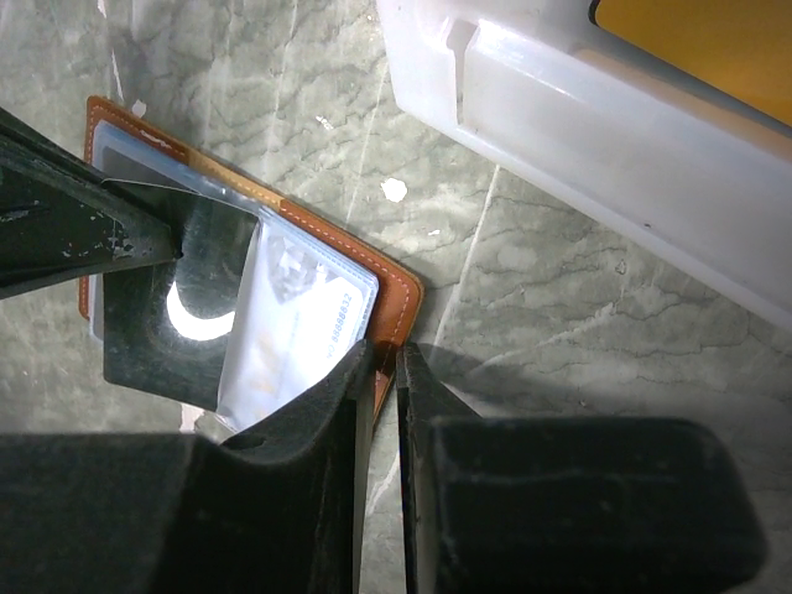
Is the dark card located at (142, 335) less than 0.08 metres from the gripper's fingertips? Nope.
